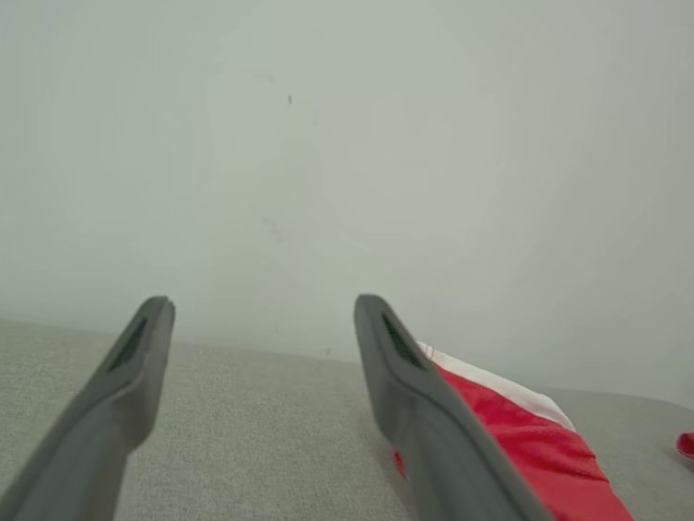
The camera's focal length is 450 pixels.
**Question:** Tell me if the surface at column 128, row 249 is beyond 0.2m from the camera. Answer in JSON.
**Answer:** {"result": true}

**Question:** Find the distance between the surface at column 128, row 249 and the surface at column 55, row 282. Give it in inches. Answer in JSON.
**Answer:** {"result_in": 4.2}

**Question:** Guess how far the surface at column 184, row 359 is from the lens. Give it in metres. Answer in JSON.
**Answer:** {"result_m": 0.389}

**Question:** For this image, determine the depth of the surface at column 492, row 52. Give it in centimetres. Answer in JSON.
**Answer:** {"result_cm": 64.2}

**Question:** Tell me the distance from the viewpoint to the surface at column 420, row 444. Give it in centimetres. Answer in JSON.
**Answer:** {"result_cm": 7.7}

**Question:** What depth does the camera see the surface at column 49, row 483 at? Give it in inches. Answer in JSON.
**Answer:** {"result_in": 2.1}

